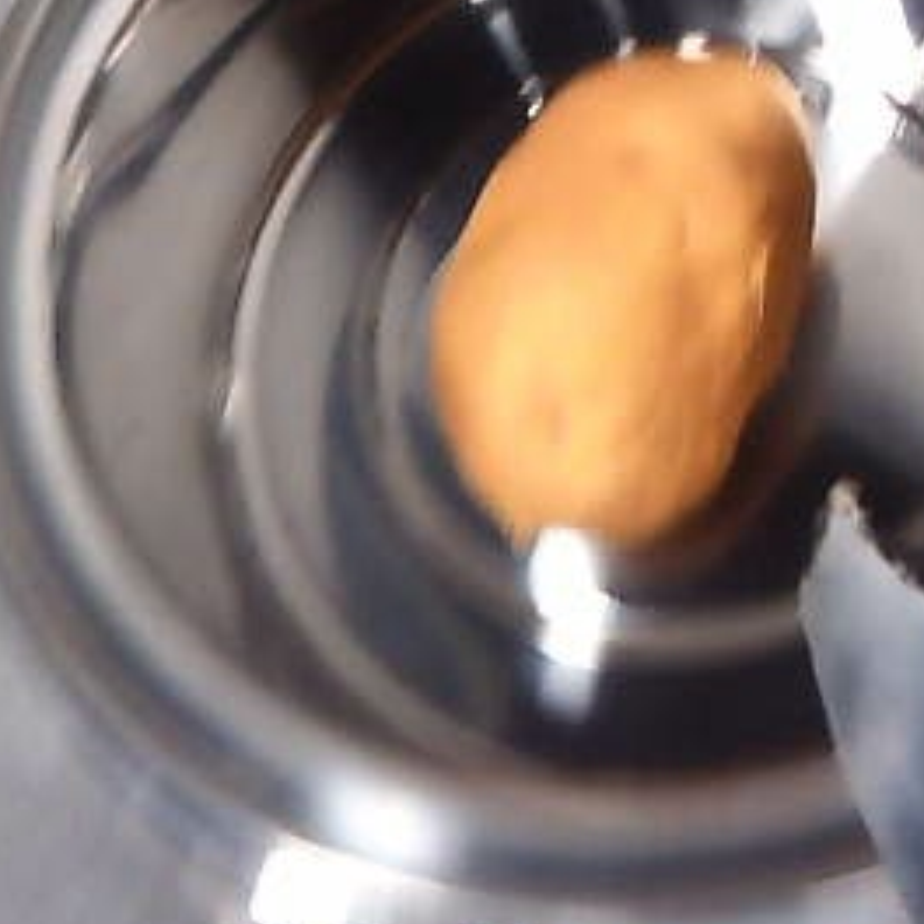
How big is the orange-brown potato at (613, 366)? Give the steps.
Actual size ≈ 8.9 cm
Endpoints: (598, 537), (642, 52)
Size in the image = √((642 - 598)² + (537 - 52)²) = 487 px
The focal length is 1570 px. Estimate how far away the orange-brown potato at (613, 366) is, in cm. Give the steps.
Distance from the camera = focal length · actual size / size in the image = 1570 · 8.9 / 487 = 28.7 cm
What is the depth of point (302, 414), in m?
0.347
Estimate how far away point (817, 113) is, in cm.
33.5
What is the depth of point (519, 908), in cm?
21.0
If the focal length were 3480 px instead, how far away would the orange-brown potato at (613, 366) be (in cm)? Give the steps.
Distance from the camera = focal length · actual size / size in the image = 3480 · 8.9 / 487 = 63.6 cm
